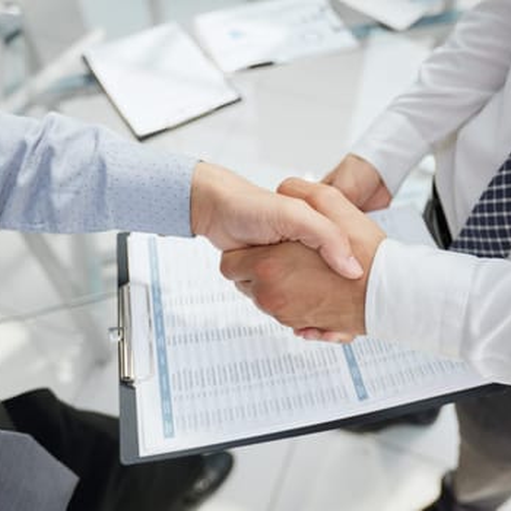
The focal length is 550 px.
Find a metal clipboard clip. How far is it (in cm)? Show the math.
Pixel: (133, 335)
Edges: (132, 285), (135, 381)
Apparent size = sqrt((135 - 132)^2 + (381 - 285)^2) = 96 px
Real size ≈ 8.0 cm
Distance = focal length * real size / apparent size = 550 * 8.0 / 96 = 45.8 cm
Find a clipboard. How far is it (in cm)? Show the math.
Pixel: (237, 441)
Edges: (120, 368), (497, 389)
Apparent size = sqrt((497 - 120)^2 + (389 - 368)^2) = 378 px
Real size ≈ 29.6 cm
Distance = focal length * real size / apparent size = 550 * 29.6 / 378 = 43.1 cm
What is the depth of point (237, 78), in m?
0.732
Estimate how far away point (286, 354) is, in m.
0.477
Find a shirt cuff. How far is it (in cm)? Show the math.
Pixel: (419, 297)
Edges: (383, 241), (459, 356)
Apparent size = sqrt((459 - 383)^2 + (356 - 241)^2) = 138 px
Real size ≈ 10.2 cm
Distance = focal length * real size / apparent size = 550 * 10.2 / 138 = 40.7 cm
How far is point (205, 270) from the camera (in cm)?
52.6
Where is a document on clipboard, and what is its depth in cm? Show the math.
Pixel: (248, 358)
Edges: (120, 343), (485, 384)
Apparent size = sqrt((485 - 120)^2 + (384 - 343)^2) = 367 px
Real size ≈ 30.5 cm
Distance = focal length * real size / apparent size = 550 * 30.5 / 367 = 45.7 cm
